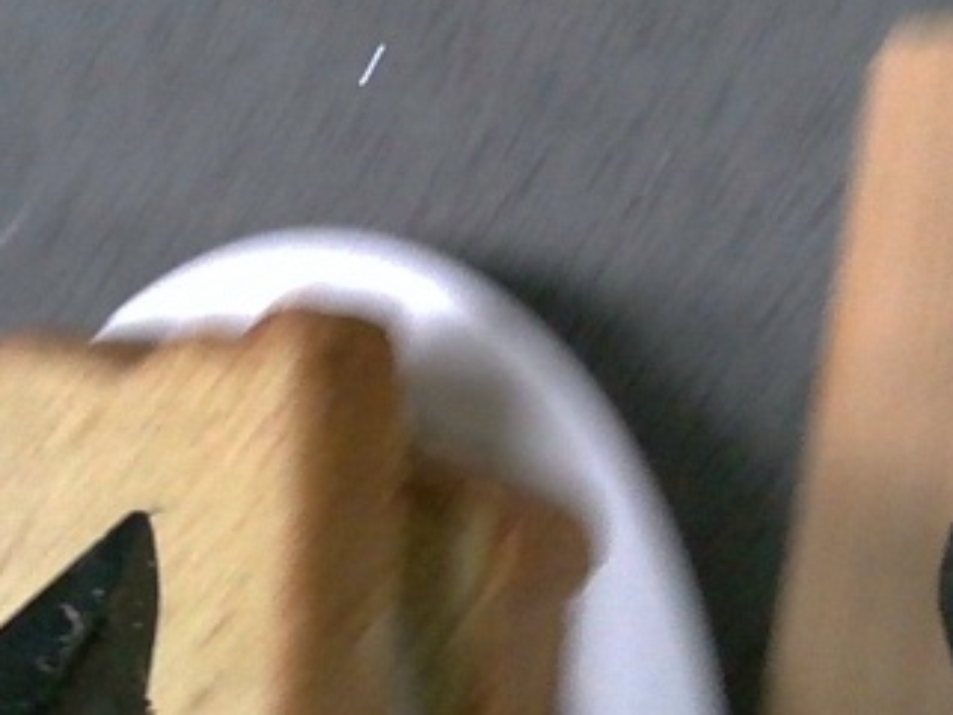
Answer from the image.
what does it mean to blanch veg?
Boil briefly, then chill in ice water
Distance from the jaw tips to the plate @ (648,651) along the approach axis?
about 1.9in
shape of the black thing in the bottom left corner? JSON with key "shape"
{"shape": "pointed, roughly triangular"}
to point at the plate @ (648,651) how must the gripper move in left right and up down
right by 1.0in, down by 2.5in
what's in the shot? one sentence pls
A blurry close-up of a white, round-edged dish on a dark grey surface, with light-brown, wood-coloured pieces in front of it and to the right, and a dark pointed shape at bottom left.
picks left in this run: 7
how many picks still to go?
There are 7 picks left.
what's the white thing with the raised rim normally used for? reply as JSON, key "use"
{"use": "holding or serving food"}
